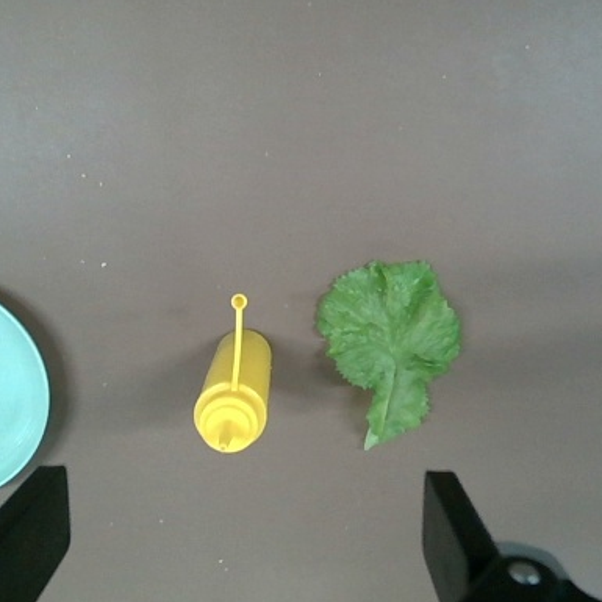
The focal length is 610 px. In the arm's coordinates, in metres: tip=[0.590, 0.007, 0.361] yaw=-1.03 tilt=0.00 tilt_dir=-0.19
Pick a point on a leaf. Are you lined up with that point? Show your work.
Leaf: pixel (387, 322)
Spot straight below the gripper: (273, 284)
Gap right in the picture ≈ 0.097 m
Gap up in the picture ≈ -0.033 m
Picture right, in the arm's axes = (cos(yaw), sin(yaw)) = (cos(-1.03), sin(-1.03)) = (0.515, -0.857)
Picture up, in the arm's axes = (-sin(yaw), cos(yaw)) = (0.857, 0.515)
Move = gap right * picture right + gap up * picture up = 0.097 * (0.515, -0.857) + (-0.033) * (0.857, 0.515) = (0.022, -0.100) m
Goal = tip + move = (0.590, 0.007) + (0.022, -0.100) = (0.612, -0.093) m
Length of the move = sqrt(0.022^2 + (-0.100)^2) = 0.102 m
Lined up (within 0.02 m)? 0.102 >= 0.02, so no
